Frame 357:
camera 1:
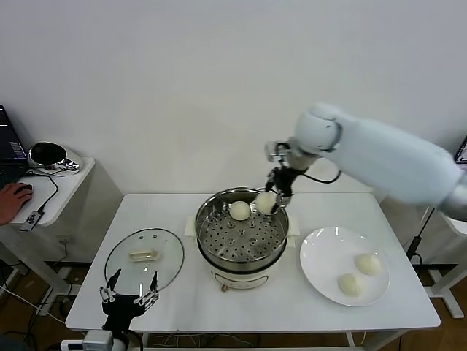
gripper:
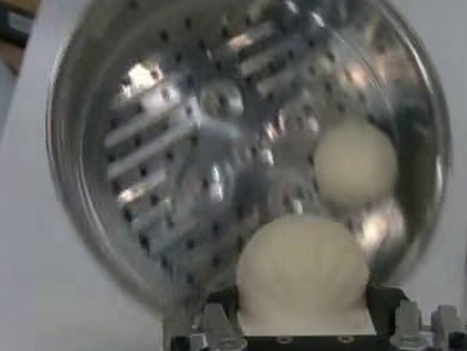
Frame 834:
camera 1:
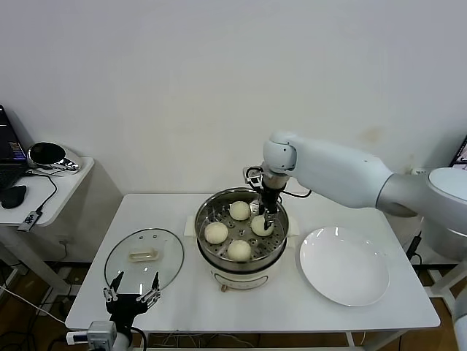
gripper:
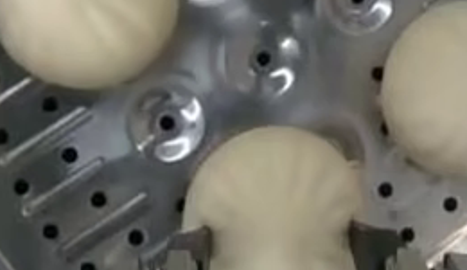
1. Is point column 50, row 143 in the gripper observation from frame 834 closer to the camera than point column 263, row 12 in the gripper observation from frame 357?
yes
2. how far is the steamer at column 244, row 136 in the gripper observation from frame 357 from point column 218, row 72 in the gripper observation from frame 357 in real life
~6.1 centimeters
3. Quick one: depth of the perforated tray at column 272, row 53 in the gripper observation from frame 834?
~26.3 centimeters
